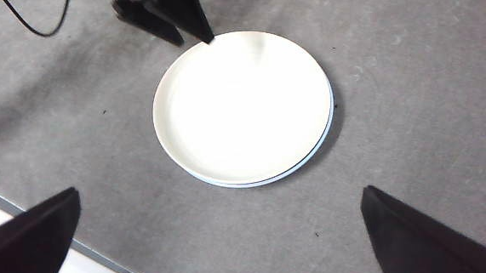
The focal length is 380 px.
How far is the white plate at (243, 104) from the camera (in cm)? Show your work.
Real size ≈ 19.8 cm
Edge pixels: (184, 168), (302, 49)
Size in the image = √((302 - 184)² + (168 - 49)²) = 168 px
Distance from the camera = focal length · real size / size in the image = 380 · 19.8 / 168 = 44.8 cm
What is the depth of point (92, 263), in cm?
41.2
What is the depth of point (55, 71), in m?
0.587
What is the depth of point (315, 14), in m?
0.526
